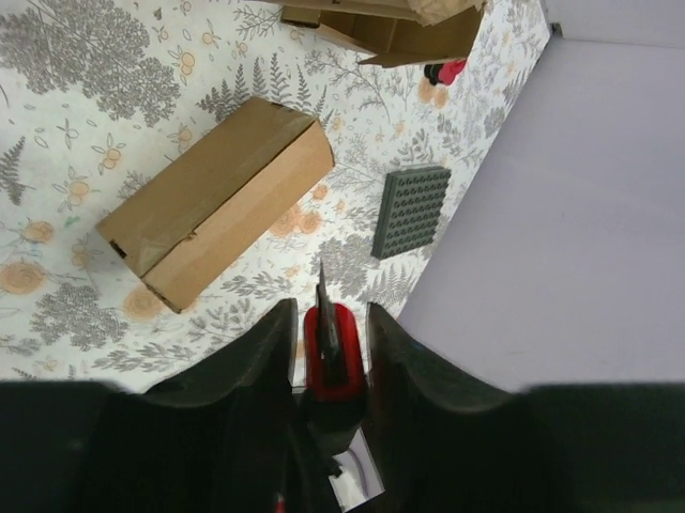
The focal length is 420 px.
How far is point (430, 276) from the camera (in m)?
0.814
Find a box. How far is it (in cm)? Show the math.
Position in the image: (203, 211)
Edges: (134, 272), (315, 119)
Span in the image = √((315 − 134)² + (272 − 119)²) = 237 px
True span ≈ 17.5 cm
Distance from the camera = focal length × true span / span in the image = 420 × 17.5 / 237 = 31.0 cm
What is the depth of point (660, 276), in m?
0.611
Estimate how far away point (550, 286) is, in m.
0.691
